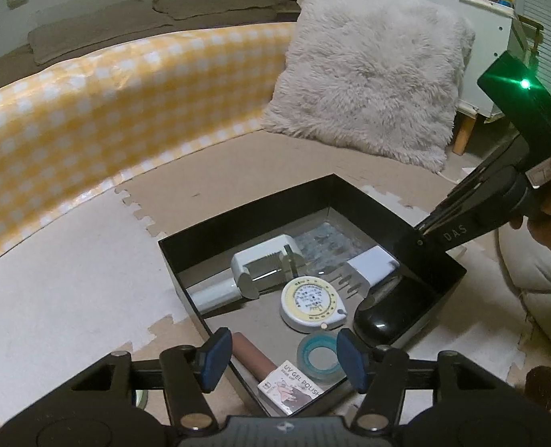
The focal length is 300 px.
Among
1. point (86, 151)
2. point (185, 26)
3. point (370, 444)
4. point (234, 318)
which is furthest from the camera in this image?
point (185, 26)

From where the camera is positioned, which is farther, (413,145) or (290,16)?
(290,16)

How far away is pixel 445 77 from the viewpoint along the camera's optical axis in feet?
1.408

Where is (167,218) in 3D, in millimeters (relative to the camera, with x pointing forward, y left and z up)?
(373, 141, 9)

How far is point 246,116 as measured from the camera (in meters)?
0.582

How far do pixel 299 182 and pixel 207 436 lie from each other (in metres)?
0.406

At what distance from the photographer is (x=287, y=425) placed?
55 mm

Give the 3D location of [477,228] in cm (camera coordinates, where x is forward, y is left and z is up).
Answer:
(15.8, -12.7, 0.1)

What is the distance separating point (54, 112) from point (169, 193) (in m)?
0.214

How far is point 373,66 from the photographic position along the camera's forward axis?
446 mm

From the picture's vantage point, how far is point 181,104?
45.1 cm

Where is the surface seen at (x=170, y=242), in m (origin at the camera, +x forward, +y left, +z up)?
(0.242, 0.089, -0.014)

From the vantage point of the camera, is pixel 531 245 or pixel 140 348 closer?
pixel 140 348

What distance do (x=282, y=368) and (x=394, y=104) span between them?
45.4 cm

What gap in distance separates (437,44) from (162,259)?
1.819 ft

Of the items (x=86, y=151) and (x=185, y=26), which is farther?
(x=185, y=26)

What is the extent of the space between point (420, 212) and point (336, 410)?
302 millimetres

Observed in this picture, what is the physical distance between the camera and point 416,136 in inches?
18.91

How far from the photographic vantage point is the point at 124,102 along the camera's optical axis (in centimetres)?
37.0

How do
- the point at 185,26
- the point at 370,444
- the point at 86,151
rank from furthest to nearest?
the point at 185,26, the point at 86,151, the point at 370,444

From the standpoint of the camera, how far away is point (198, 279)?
11.09 inches

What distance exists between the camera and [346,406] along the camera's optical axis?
19.1 centimetres

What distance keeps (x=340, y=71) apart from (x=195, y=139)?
0.289 metres
